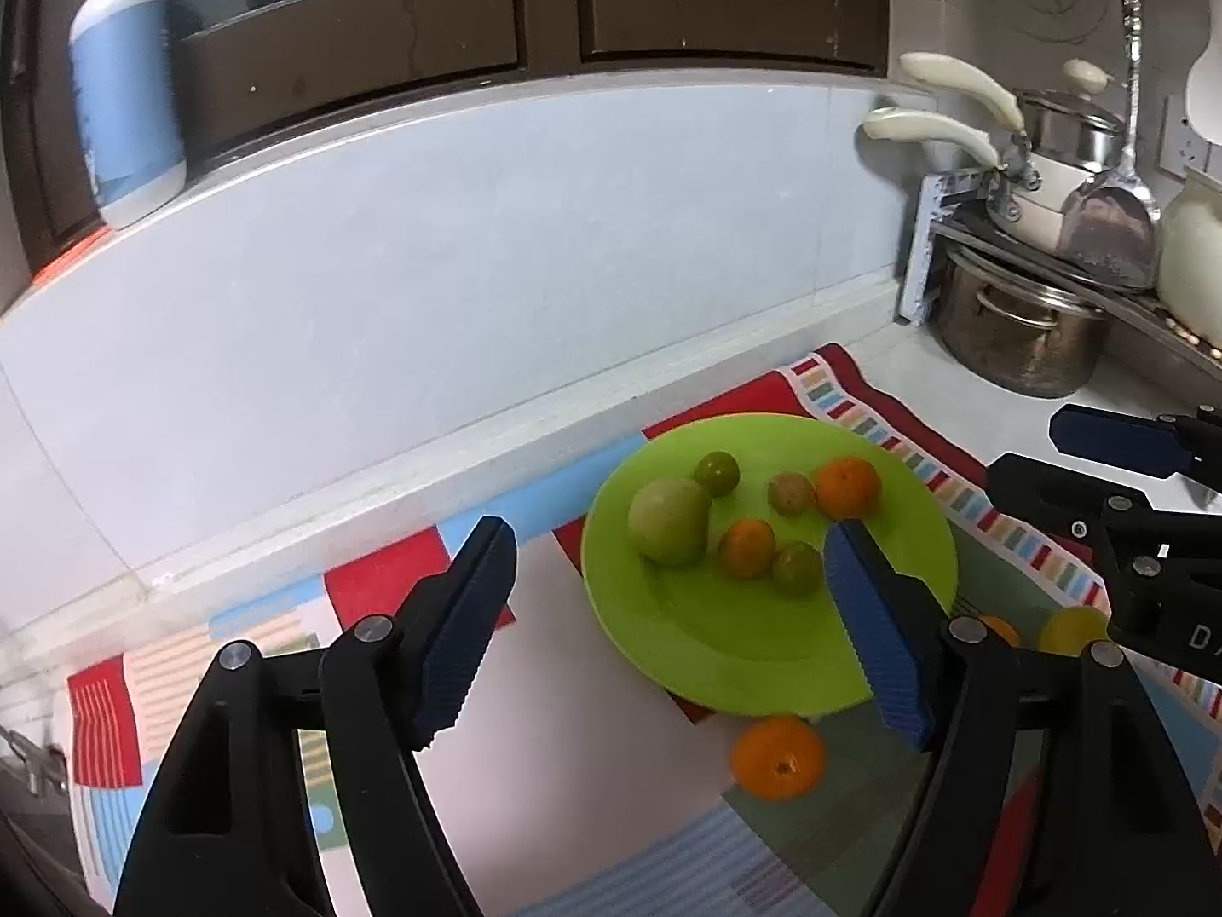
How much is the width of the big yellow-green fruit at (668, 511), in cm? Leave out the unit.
4.4

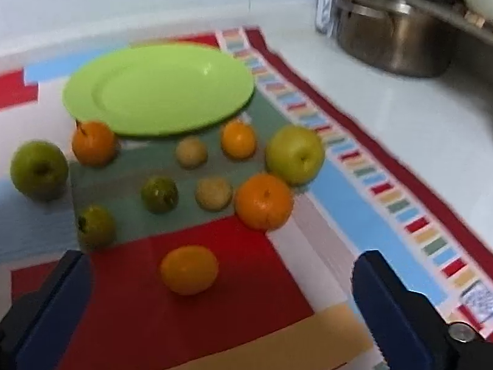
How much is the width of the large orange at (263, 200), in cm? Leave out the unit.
4.1

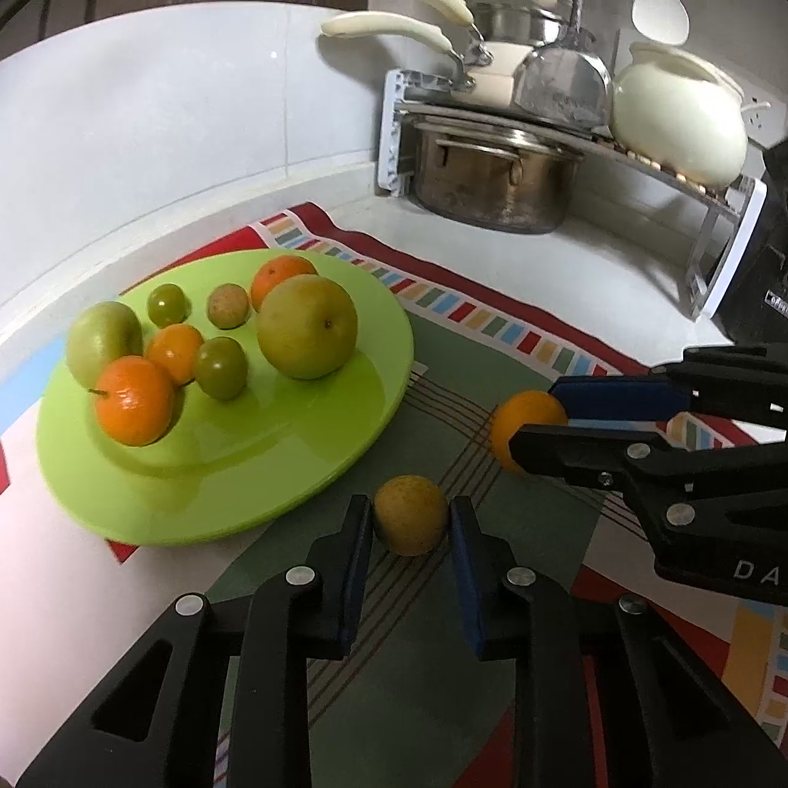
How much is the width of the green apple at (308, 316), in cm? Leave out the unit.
4.8

